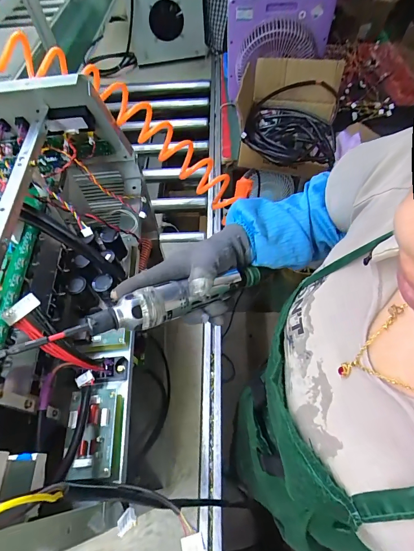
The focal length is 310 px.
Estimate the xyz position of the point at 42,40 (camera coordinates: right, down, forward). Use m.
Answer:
(-0.725, -1.038, 1.387)

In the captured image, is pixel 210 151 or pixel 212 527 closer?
pixel 212 527

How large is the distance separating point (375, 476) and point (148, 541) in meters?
0.517

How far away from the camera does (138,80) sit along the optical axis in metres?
1.419

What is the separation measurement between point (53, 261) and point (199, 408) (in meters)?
0.433

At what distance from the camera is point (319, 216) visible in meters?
0.414

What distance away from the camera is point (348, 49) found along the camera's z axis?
4.283 ft

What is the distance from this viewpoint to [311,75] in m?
0.970

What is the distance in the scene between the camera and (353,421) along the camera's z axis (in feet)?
0.766

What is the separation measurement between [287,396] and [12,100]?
507mm

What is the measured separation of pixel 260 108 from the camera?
1.015 meters

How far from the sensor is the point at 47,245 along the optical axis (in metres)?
0.483

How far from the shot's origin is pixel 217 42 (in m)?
1.436

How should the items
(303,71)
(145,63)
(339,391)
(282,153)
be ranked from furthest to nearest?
1. (145,63)
2. (303,71)
3. (282,153)
4. (339,391)

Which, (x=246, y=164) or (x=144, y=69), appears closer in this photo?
(x=246, y=164)

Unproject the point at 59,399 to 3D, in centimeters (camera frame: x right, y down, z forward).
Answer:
(-20.5, 17.3, 43.7)

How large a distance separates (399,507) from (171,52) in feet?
5.538

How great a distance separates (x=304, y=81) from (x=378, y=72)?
450 millimetres

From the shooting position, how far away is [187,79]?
1.408 meters

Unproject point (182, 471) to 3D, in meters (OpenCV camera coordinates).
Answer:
(-0.048, 0.384, 0.614)

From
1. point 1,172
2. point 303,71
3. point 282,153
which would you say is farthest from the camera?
point 303,71

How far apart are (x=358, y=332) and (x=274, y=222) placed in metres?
0.197

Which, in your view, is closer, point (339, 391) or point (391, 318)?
point (391, 318)
